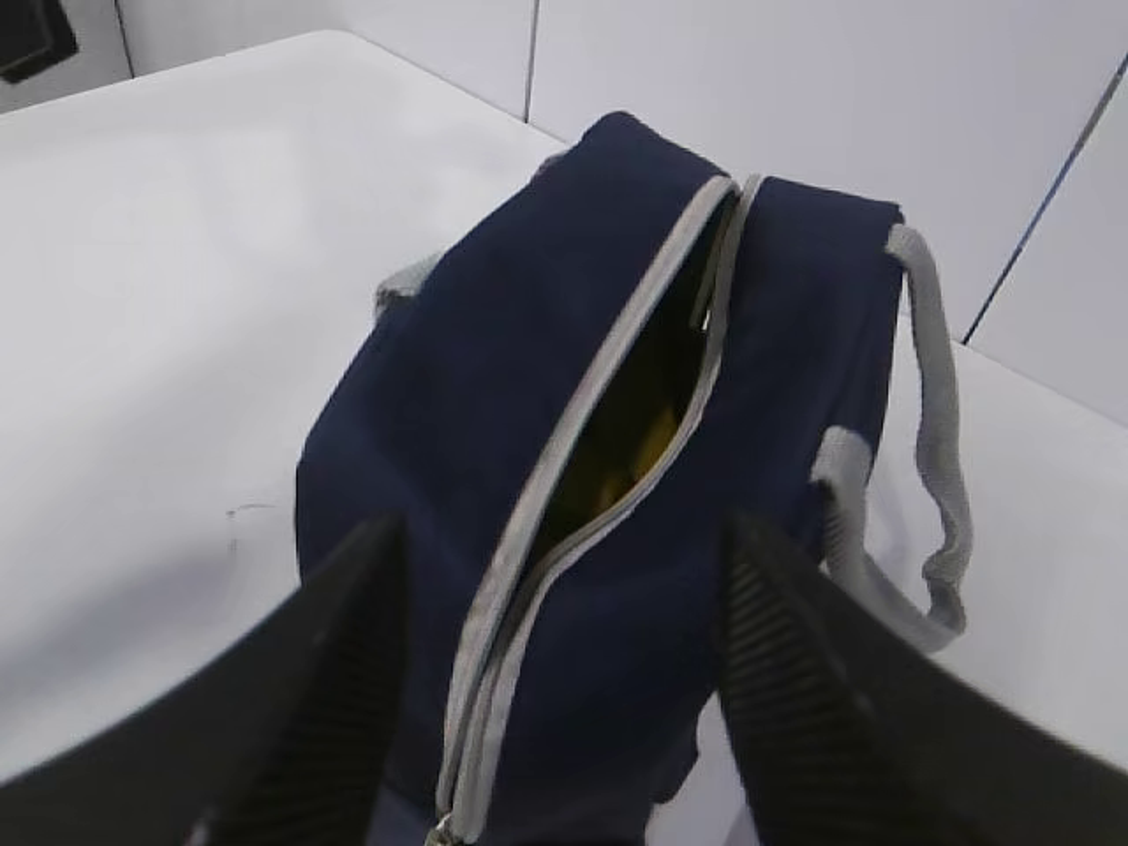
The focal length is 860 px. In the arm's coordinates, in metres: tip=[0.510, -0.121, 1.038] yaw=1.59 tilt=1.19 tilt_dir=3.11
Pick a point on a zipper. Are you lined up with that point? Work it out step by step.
Zipper: pixel (587, 536)
Spot straight below the gripper: below the picture
Gap right in the picture ≈ 0.017 m
Gap up in the picture ≈ 0.053 m
Picture right, in the arm's axes = (cos(yaw), sin(yaw)) = (cos(1.59), sin(1.59)) = (-0.019, 1.000)
Picture up, in the arm's axes = (-sin(yaw), cos(yaw)) = (-1.000, -0.019)
Move = gap right × picture right + gap up × picture up = 0.017 × (-0.019, 1.000) + 0.053 × (-1.000, -0.019) = (-0.053, 0.016) m
New position = tip + move = (0.510, -0.121) + (-0.053, 0.016) = (0.457, -0.105) m
Distance to move = √((-0.053)² + 0.016²) = 0.055 m
Lined up (within 0.02 m)? 0.055 ≥ 0.02, so no
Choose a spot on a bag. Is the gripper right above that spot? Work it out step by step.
Bag: pixel (531, 353)
Spot straight below the gripper: below the picture
Gap right in the picture ≈ 0.002 m
Gap up in the picture ≈ 0.095 m
Picture right, in the arm's axes = (cos(yaw), sin(yaw)) = (cos(1.59), sin(1.59)) = (-0.019, 1.000)
Picture up, in the arm's axes = (-sin(yaw), cos(yaw)) = (-1.000, -0.019)
Move = gap right × picture right + gap up × picture up = 0.002 × (-0.019, 1.000) + 0.095 × (-1.000, -0.019) = (-0.095, 0.000) m
New position = tip + move = (0.510, -0.121) + (-0.095, 0.000) = (0.415, -0.121) m
Distance to move = √((-0.095)² + 0.000²) = 0.095 m
Lined up (within 0.02 m)? 0.095 ≥ 0.02, so no
